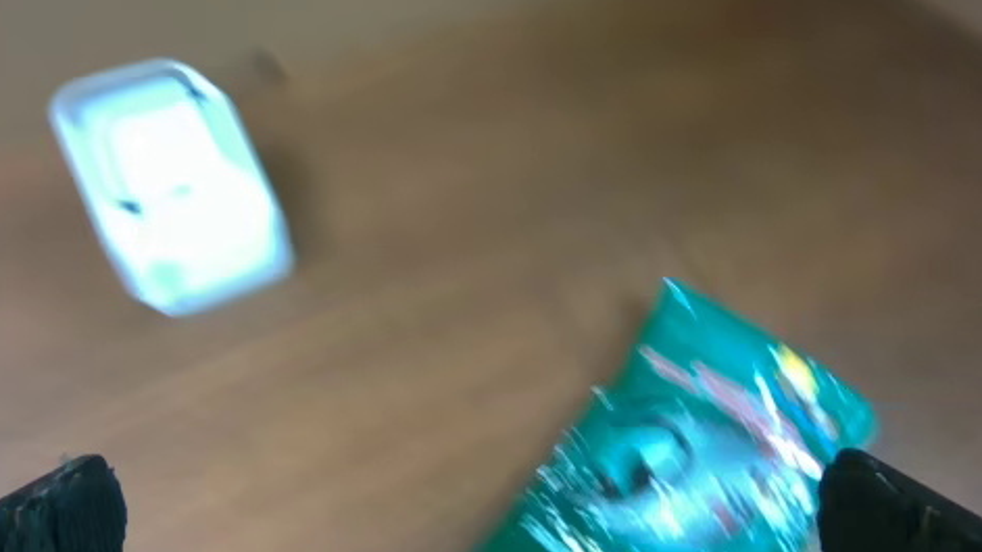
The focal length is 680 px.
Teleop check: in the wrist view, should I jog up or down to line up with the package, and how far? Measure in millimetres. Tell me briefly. About 209 millimeters down.
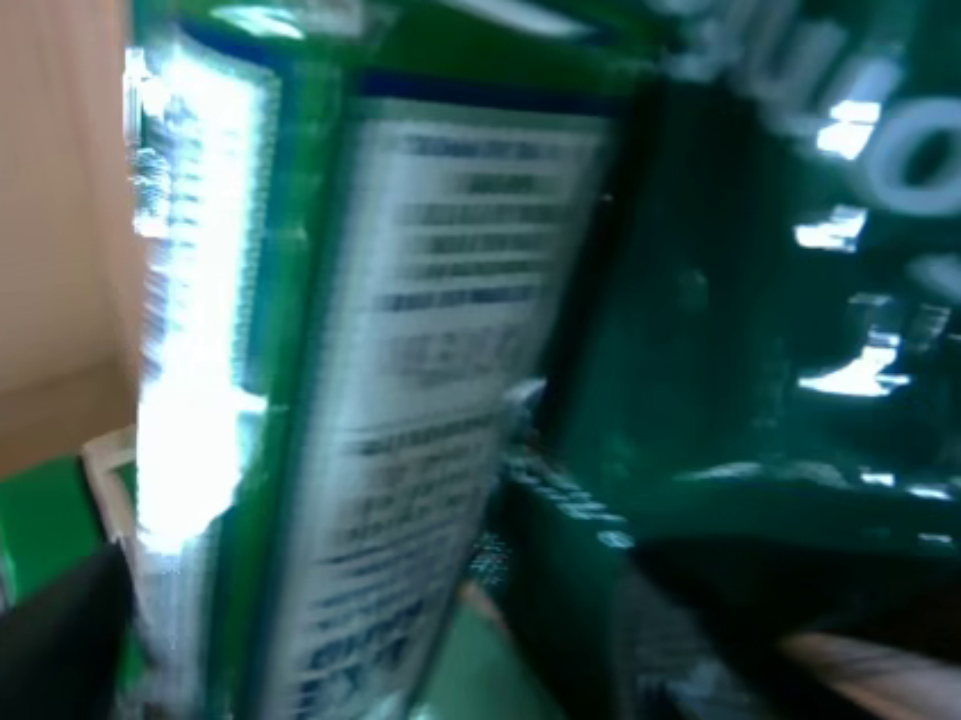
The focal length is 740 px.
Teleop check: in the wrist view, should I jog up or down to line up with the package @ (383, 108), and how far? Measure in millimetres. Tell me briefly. About 63 millimeters up.
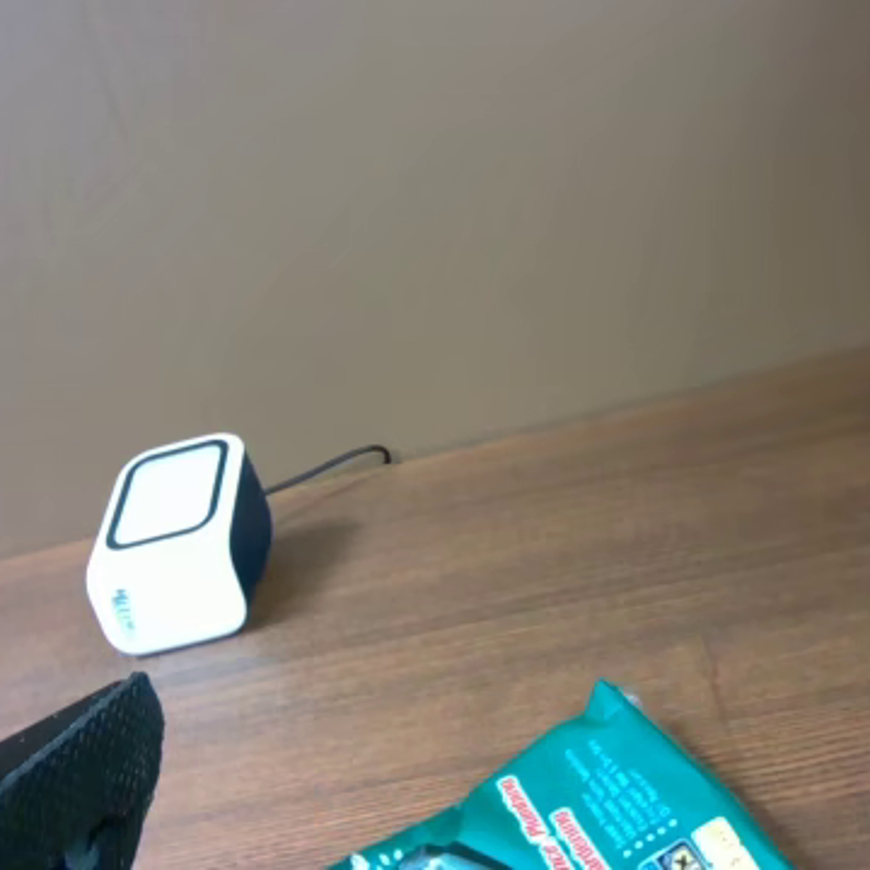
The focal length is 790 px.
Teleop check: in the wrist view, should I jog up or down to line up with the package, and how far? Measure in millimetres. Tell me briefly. About 155 millimeters down.
